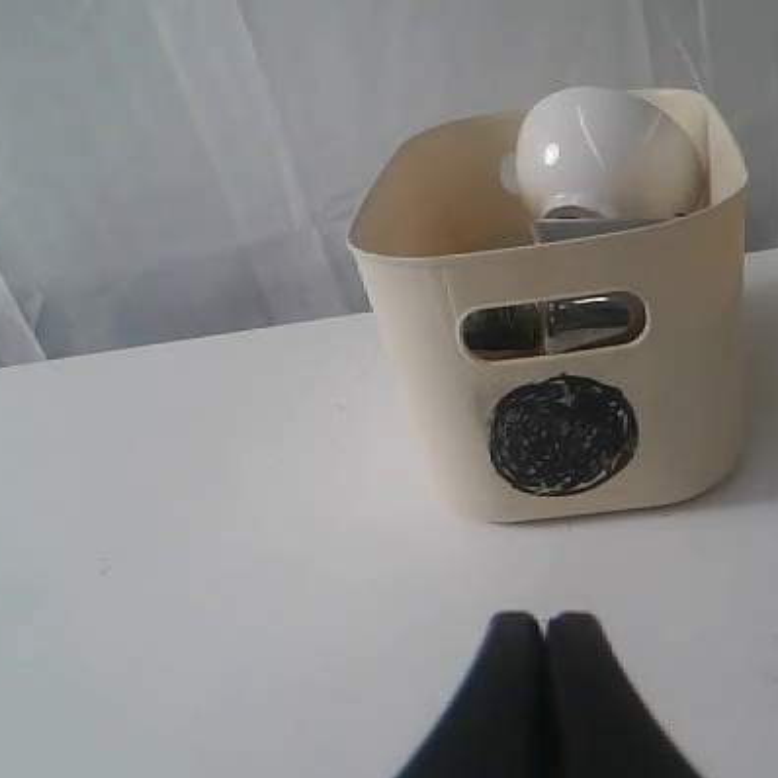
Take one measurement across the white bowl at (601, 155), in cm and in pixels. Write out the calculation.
Physical span ≈ 10.2 cm
Edge pixels: (517, 152), (698, 152)
Apparent span = 698 − 517 = 181 px
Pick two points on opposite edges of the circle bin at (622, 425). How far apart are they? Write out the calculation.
Physical span ≈ 15.6 cm
Edge pixels: (383, 338), (741, 284)
Apparent span = √((741 − 383)² + (338 − 284)²) = 362 px
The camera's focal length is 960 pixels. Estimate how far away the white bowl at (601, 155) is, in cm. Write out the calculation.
Distance from the camera = focal length × physical span ÷ apparent span = 960 × 10.2 ÷ 181 = 54.1 cm
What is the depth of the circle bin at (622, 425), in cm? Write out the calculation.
Distance from the camera = focal length × physical span ÷ apparent span = 960 × 15.6 ÷ 362 = 41.4 cm
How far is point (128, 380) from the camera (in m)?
0.70
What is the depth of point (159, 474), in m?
0.57
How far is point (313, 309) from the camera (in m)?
0.81
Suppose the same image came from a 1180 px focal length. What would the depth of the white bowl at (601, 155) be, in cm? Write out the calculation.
Distance from the camera = focal length × physical span ÷ apparent span = 1180 × 10.2 ÷ 181 = 66.5 cm
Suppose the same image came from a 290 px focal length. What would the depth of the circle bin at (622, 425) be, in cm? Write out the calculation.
Distance from the camera = focal length × physical span ÷ apparent span = 290 × 15.6 ÷ 362 = 12.5 cm
